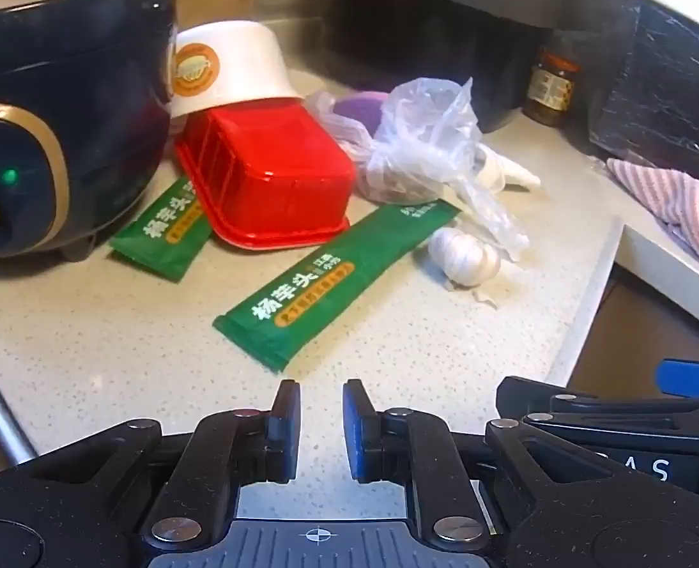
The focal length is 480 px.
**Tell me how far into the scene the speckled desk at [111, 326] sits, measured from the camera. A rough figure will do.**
about 27 centimetres

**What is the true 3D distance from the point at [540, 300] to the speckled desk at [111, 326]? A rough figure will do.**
about 33 centimetres

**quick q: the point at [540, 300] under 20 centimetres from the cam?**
no

